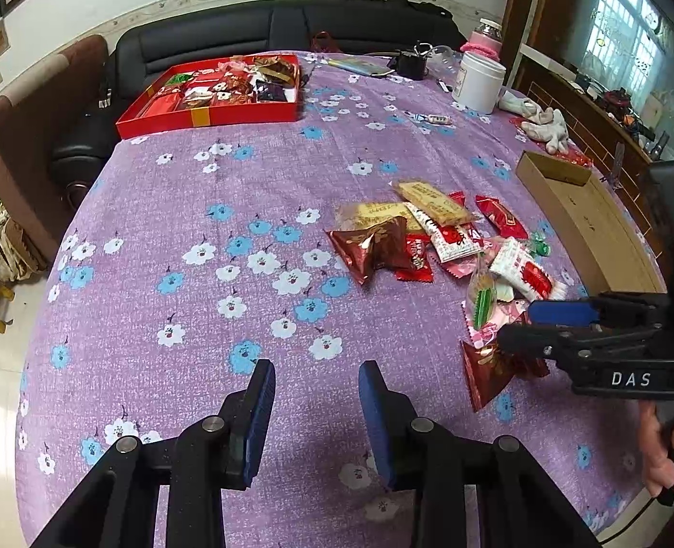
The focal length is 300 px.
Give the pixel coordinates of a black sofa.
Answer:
[271, 26]

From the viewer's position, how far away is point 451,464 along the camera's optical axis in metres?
0.058

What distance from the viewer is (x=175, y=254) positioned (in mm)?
221

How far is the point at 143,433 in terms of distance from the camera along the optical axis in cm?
13.9

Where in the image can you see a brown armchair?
[32,118]

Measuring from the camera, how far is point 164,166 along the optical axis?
282 millimetres

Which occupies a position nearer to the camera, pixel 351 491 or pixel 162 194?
pixel 351 491

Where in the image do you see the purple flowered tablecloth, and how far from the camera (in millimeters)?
(223, 247), 230 millimeters

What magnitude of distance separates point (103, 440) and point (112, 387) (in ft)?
0.132

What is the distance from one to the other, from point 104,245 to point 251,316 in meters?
0.169

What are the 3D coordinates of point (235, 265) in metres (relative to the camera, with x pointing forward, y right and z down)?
(0.222, -0.080, -0.007)

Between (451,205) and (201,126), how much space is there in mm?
326

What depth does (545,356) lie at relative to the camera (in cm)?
13.1

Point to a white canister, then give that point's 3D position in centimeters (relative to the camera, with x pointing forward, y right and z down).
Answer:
(478, 81), at (40.1, 25.9, -34.4)

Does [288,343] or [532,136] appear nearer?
[288,343]

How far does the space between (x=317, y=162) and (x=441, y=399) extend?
256 mm

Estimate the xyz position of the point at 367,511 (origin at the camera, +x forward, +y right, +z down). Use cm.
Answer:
(13.4, 2.2, 14.1)

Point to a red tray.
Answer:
(209,99)

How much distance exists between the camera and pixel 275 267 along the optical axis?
8.82 inches

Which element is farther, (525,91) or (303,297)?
(525,91)

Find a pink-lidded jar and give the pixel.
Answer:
(484,39)

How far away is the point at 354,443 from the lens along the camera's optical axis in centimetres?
15.9

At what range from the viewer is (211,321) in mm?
194
